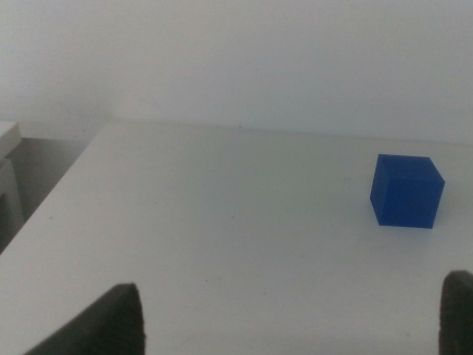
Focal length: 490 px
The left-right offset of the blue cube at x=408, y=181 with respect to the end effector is 11.1 cm right.
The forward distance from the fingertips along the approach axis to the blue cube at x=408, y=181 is 30.8 cm.
